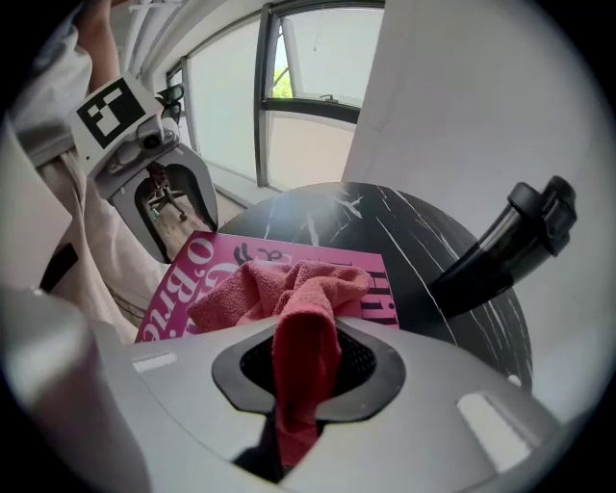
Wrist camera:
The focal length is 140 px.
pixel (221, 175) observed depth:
164.9 centimetres
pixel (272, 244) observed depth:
16.5 centimetres
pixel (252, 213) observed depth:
24.1 centimetres
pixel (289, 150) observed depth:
117.7 centimetres
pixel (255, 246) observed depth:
15.8 centimetres
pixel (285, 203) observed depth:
27.2 centimetres
